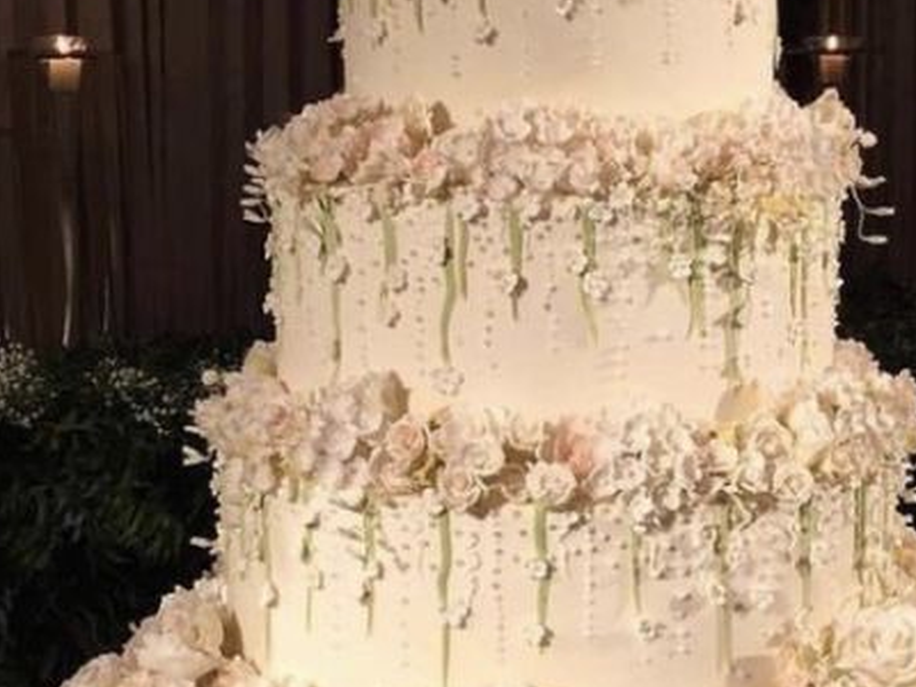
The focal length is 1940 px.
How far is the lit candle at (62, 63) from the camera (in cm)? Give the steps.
Opposite edges: (62, 33), (62, 94)
Actual size ≈ 9.2 cm
Size in the image = 94 - 33 = 61 px
Distance from the camera = focal length * actual size / size in the image = 1940 * 9.2 / 61 = 292.6 cm
